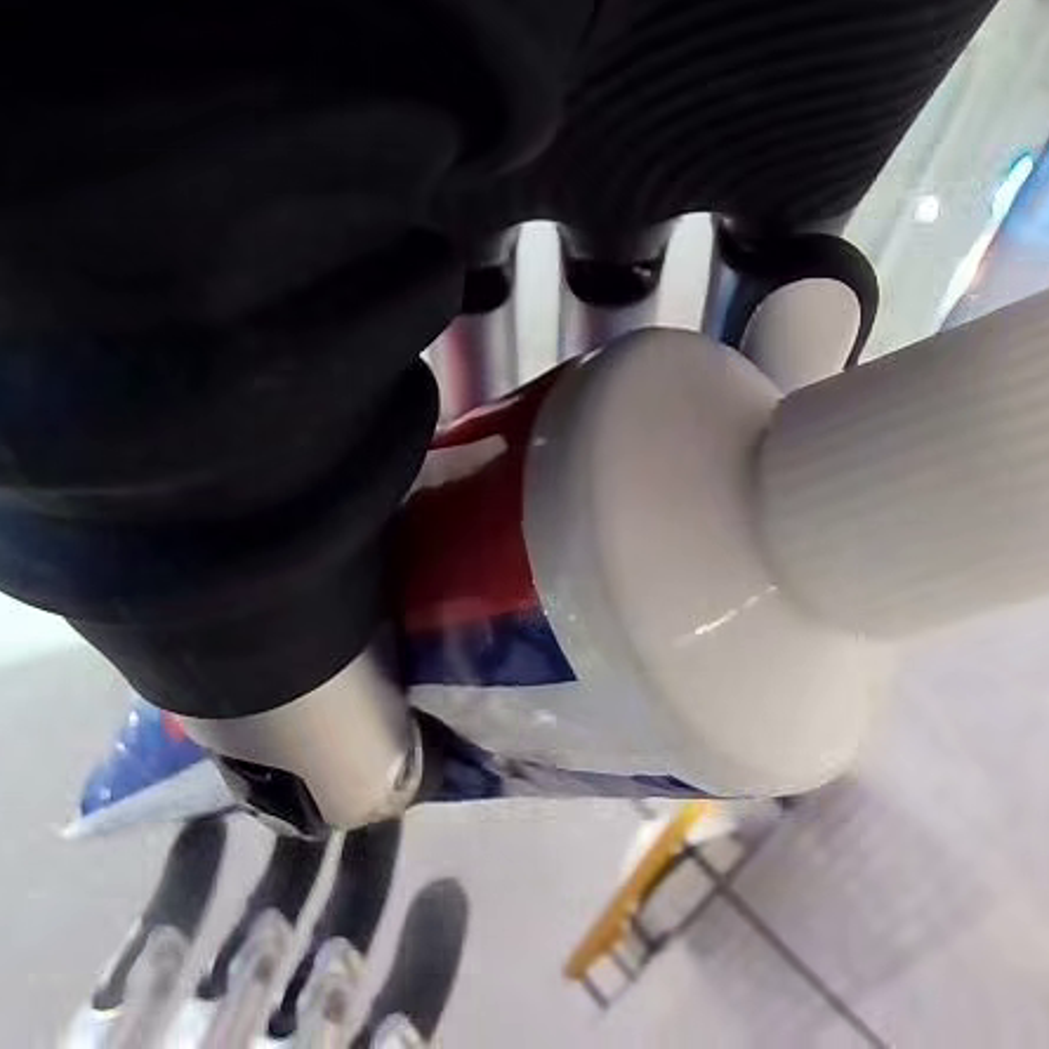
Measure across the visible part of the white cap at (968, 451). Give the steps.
Actual size ≈ 2.4 cm
Edge pixels: (923, 342), (1029, 596)
Apparent size = √((1029 − 923)² + (596 − 342)²) = 275 px
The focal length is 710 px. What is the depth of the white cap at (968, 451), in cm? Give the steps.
Depth = focal length × actual size / apparent size = 710 × 2.4 / 275 = 6.2 cm
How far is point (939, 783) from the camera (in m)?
0.49
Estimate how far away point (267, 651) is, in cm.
7.4
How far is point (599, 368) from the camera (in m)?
0.07
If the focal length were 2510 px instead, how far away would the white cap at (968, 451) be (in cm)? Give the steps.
Depth = focal length × actual size / apparent size = 2510 × 2.4 / 275 = 21.9 cm
